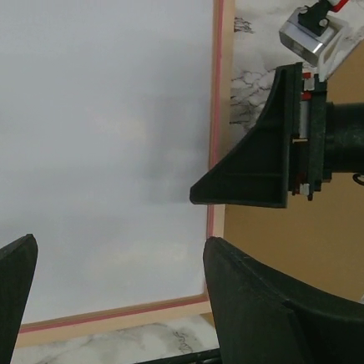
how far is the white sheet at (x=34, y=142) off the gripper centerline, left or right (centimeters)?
Roughly 8.4 centimeters left for the white sheet at (x=34, y=142).
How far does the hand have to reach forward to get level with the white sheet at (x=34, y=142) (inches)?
5.8 inches along the approach axis.
